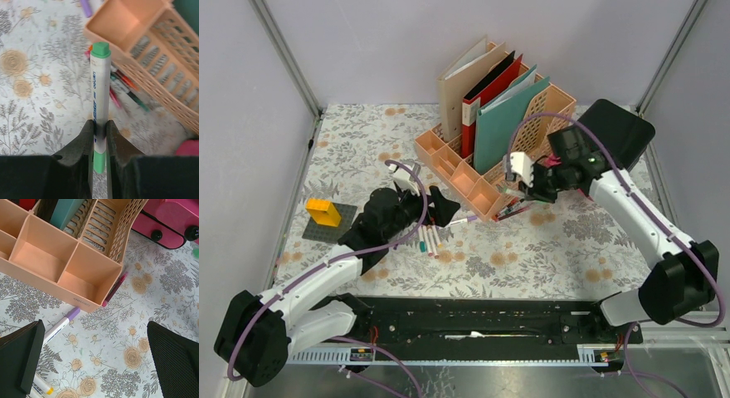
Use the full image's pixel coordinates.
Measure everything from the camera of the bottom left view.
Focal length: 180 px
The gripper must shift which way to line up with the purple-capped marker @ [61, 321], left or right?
left

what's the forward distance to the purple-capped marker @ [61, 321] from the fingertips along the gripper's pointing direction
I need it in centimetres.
8

